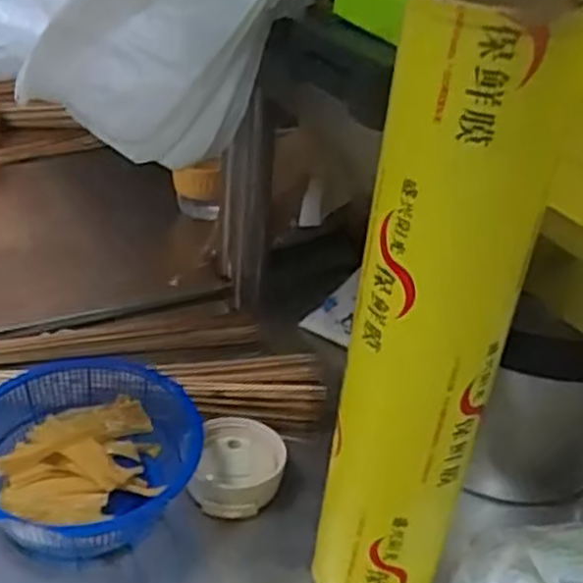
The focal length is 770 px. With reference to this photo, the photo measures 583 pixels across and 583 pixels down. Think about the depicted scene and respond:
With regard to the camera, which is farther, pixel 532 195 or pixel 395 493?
pixel 395 493

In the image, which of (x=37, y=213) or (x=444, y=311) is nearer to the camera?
(x=444, y=311)

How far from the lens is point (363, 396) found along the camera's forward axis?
0.456 metres

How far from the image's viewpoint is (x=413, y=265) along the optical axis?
39.3 cm

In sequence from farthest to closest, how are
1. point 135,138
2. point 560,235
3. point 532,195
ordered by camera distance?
point 135,138 > point 560,235 > point 532,195

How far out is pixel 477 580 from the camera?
0.524 metres

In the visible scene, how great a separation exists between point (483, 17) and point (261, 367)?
45.5 centimetres

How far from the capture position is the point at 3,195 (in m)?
0.964

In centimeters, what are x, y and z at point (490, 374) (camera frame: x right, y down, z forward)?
(10.9, 4.5, 42.9)

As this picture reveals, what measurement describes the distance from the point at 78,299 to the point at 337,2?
0.460 m

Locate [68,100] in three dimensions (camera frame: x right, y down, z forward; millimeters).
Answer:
(-163, -139, 553)

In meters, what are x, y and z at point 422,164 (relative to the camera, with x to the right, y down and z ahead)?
(0.062, -0.060, 0.366)

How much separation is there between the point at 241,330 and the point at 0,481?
0.948ft

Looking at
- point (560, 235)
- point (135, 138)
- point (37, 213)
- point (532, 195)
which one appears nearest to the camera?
point (532, 195)

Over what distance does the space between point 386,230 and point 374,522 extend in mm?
198

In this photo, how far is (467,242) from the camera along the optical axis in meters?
0.379

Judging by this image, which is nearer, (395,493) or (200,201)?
(395,493)

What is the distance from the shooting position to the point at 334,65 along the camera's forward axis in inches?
22.03

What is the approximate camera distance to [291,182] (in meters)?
0.889

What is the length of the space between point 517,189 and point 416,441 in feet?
0.523

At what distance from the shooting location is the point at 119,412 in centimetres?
65.4

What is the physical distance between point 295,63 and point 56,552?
411 mm

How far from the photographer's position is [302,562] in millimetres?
574
